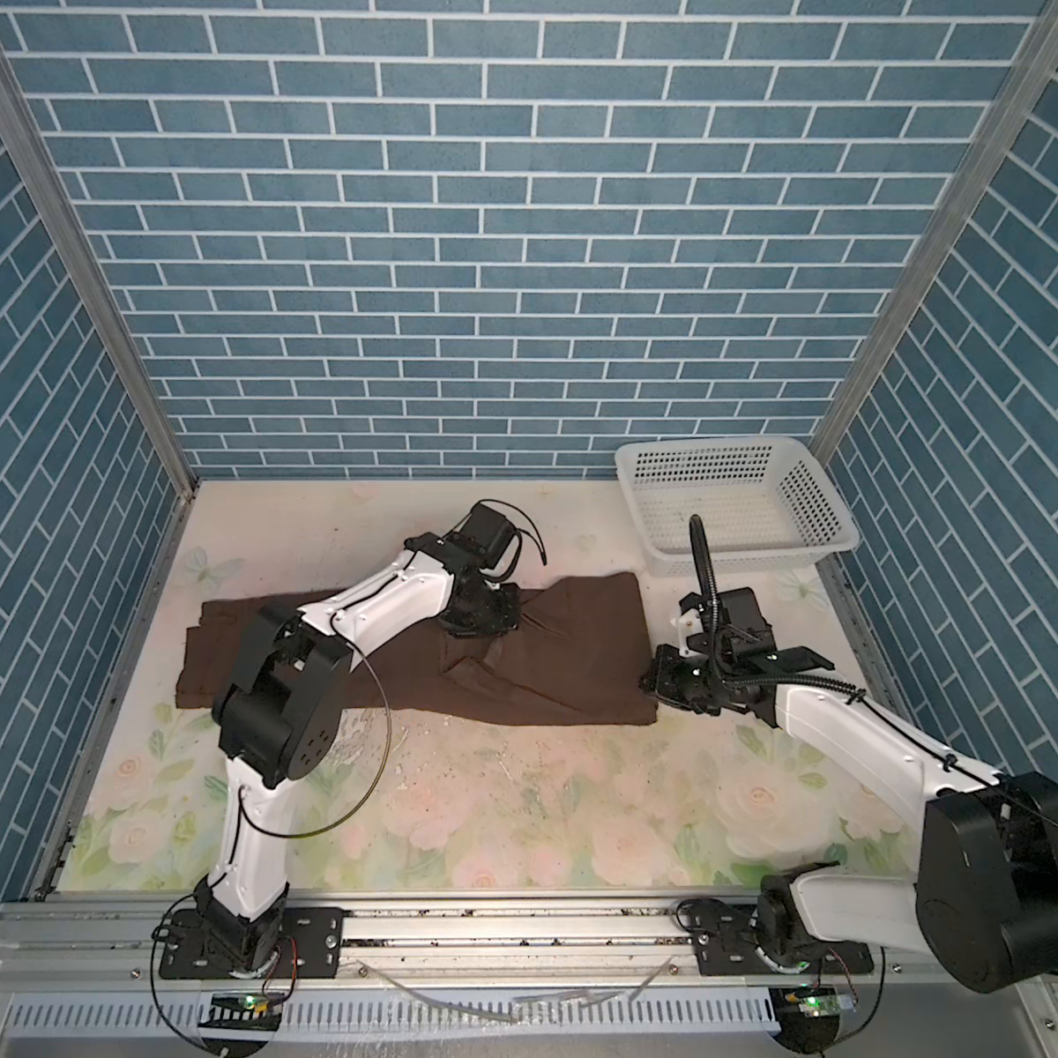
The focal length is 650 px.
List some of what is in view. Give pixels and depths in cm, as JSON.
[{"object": "aluminium front mounting rail", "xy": [102, 943], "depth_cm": 76.6}]
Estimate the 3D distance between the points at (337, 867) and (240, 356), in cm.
77.9
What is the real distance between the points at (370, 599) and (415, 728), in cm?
38.9
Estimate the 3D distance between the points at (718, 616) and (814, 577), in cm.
49.1
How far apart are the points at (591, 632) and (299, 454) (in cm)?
63.6
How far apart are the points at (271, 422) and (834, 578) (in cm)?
104.4
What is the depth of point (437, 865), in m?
0.810
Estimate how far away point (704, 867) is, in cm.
81.1
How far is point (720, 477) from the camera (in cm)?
119.9
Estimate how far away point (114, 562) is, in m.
1.035
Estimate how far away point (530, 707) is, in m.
0.920
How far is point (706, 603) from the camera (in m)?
0.732
